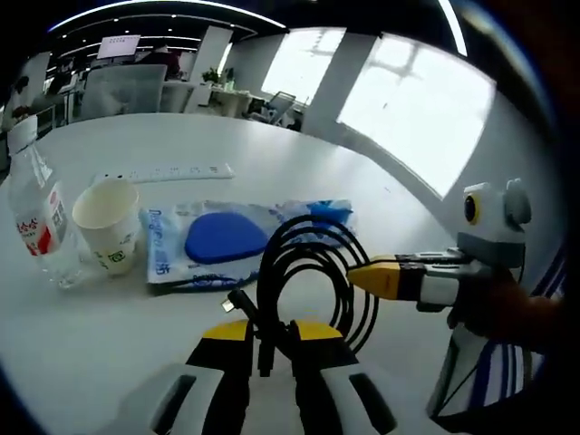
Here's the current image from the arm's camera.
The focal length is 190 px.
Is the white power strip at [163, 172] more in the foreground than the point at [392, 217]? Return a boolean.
true
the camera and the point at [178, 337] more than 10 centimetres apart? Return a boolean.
true
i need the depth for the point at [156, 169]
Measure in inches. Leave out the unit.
12.1
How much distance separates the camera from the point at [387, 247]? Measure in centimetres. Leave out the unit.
39.8
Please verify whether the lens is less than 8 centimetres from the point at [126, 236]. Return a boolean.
false
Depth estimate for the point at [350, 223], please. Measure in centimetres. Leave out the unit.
40.2
